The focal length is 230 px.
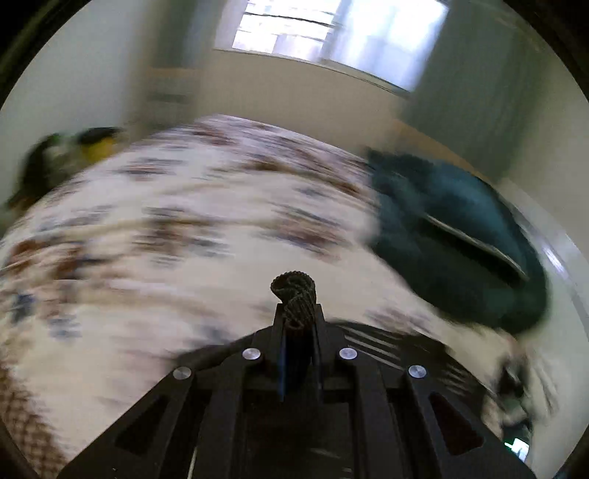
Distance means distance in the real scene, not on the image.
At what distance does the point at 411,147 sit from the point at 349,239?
1.034m

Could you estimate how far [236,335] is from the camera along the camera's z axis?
32.6cm

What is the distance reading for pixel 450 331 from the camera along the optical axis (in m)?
0.453

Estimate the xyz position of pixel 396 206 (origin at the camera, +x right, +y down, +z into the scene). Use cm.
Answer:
(31.8, -13.5, 66.6)

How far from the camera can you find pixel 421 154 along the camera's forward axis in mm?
1196

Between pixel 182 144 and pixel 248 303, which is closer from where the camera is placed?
pixel 248 303

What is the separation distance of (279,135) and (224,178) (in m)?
0.604

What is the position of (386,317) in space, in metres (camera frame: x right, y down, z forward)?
(0.190, 0.148, 0.442)

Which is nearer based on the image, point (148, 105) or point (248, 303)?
point (248, 303)

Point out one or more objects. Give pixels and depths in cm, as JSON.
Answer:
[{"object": "teal blanket", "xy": [452, 240], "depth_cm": 49.1}, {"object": "floral bedspread", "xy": [165, 228], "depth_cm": 42.3}, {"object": "dark striped shirt", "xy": [387, 340], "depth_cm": 39.6}]

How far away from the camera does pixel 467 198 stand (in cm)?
49.6

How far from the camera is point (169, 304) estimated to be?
31.7 cm

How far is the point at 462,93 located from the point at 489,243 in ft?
3.761

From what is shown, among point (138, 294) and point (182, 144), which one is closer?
point (138, 294)

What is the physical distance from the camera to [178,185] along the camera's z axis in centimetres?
54.4

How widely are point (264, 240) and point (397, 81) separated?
1.487m

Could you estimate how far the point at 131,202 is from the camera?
1.450 feet

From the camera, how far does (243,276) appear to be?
413mm
